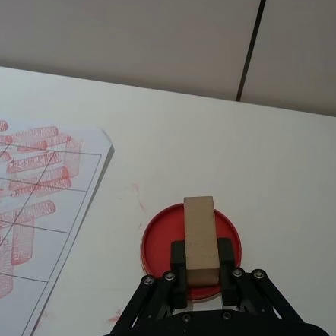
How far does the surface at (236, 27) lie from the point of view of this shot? That's 27.5 cm.
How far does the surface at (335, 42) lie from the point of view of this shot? That's 26.6 cm.
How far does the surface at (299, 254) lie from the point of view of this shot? That's 20.3 cm.
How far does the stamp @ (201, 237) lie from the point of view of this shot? That's 16.5 cm.
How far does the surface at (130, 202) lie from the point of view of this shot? That's 22.2 cm.
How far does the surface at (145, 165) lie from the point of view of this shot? That's 24.1 cm.
